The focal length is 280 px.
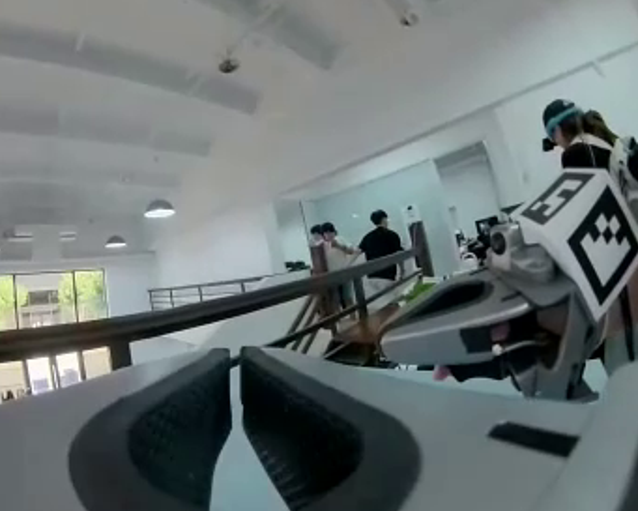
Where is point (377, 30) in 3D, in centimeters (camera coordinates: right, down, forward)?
(101.4, -310.3, 337.3)

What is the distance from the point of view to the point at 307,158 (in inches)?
177.61

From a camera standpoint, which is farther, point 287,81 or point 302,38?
point 287,81

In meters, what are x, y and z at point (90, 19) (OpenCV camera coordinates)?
(-2.316, -2.577, 1.723)

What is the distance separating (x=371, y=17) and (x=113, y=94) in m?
3.841

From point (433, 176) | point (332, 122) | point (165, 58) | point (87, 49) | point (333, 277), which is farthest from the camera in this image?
point (433, 176)

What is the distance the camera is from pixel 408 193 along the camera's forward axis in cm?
554.9

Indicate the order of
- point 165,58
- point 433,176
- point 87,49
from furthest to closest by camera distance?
1. point 433,176
2. point 165,58
3. point 87,49

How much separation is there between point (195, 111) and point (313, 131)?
2.049m

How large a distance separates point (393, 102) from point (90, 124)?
4.701 m

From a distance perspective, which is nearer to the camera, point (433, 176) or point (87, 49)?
point (87, 49)

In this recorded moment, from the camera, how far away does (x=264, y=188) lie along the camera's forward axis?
16.425ft

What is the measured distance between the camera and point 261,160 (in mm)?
4961

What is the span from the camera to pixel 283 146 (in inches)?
184.76

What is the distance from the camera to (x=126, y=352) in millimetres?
671

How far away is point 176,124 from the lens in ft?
13.597

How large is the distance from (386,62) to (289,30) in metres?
1.411

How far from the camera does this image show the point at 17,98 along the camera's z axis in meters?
2.011

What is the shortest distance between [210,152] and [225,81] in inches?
75.54

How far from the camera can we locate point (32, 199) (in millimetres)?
3813

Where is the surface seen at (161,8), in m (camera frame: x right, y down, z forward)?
(-1.549, -2.714, 2.032)

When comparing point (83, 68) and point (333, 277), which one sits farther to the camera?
point (83, 68)

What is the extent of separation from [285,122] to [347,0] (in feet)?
7.411
